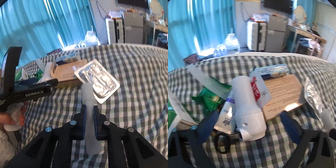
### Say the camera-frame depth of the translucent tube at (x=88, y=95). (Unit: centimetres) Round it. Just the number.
13

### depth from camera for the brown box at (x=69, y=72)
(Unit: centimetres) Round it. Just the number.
20

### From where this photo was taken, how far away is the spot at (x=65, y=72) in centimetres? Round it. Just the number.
21

